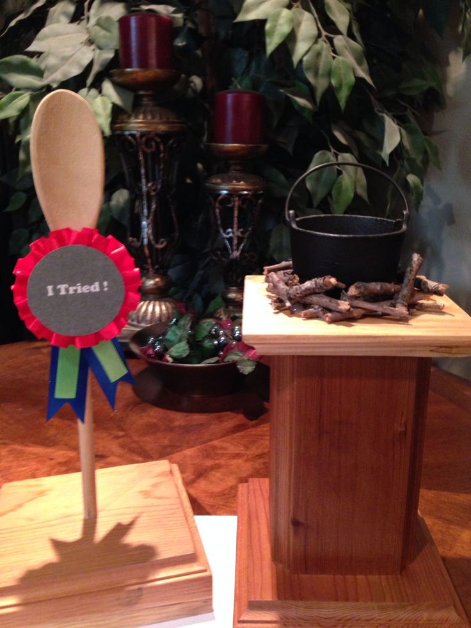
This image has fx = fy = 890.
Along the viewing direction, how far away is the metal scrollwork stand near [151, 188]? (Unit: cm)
109
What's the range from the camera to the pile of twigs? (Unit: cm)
65
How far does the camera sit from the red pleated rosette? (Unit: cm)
62
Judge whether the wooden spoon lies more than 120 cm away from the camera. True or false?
False.
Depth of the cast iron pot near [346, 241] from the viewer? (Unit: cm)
65
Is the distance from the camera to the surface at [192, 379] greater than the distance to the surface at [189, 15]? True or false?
False.
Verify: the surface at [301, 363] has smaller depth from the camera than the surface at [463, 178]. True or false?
True.
